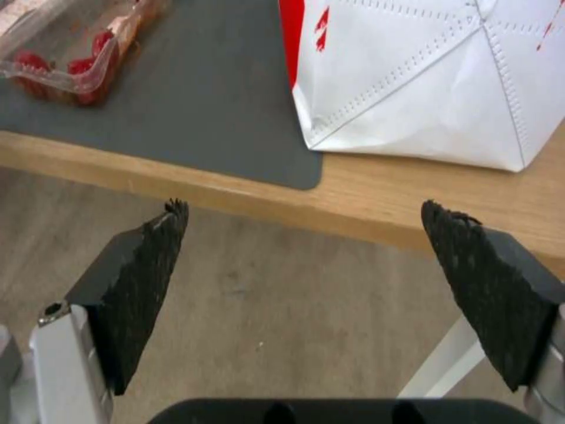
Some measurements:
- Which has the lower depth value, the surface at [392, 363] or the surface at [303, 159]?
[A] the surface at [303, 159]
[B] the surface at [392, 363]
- [A] the surface at [303, 159]
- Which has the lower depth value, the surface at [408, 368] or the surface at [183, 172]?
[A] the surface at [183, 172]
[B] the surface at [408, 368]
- [A] the surface at [183, 172]
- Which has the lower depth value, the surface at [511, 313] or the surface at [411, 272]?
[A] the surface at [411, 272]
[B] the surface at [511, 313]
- [B] the surface at [511, 313]
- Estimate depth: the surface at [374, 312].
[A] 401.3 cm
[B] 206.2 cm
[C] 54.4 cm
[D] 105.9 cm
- [D] 105.9 cm
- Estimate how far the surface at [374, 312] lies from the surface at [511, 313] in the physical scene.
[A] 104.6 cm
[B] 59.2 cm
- [A] 104.6 cm
